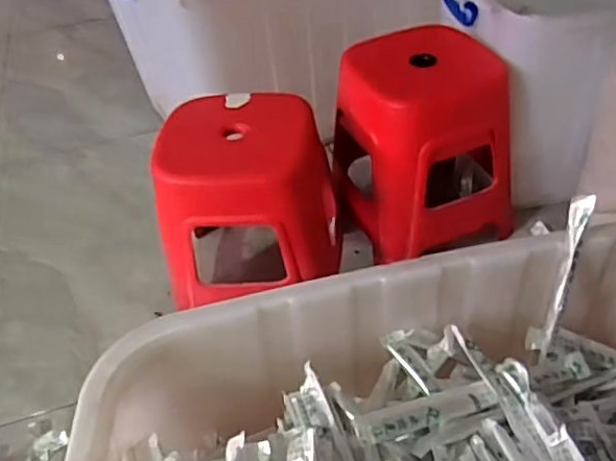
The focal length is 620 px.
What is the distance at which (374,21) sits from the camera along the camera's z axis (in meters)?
1.379

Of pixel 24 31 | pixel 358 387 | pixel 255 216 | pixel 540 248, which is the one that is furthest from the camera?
pixel 24 31

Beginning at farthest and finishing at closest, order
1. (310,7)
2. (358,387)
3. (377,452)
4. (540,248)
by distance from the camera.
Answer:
(310,7)
(358,387)
(540,248)
(377,452)

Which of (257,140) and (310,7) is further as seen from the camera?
(310,7)

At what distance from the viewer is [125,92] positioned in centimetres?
178.6

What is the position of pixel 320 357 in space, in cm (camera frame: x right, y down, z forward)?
(1.3, 13.5, 65.3)

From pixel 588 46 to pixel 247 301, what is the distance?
2.604ft

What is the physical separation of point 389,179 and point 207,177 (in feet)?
0.990

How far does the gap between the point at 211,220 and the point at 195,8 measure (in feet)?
1.426

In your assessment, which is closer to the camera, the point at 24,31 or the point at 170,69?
the point at 170,69

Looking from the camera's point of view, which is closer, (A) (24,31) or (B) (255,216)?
(B) (255,216)

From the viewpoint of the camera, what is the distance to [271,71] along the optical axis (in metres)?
1.298

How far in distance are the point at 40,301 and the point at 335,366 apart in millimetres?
779

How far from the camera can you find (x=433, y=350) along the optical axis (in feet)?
2.126

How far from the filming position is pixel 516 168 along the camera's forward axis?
45.86 inches

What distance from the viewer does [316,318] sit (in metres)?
0.614

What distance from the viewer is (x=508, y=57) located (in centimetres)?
108.9

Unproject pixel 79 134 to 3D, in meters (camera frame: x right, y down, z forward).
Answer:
(-0.576, -0.242, 1.656)

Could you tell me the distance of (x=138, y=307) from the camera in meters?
1.168

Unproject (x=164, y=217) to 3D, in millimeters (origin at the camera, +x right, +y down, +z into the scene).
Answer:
(-230, -19, 1030)

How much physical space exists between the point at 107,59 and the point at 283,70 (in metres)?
0.817

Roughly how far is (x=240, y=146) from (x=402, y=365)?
1.648ft

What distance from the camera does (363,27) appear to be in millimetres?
1367
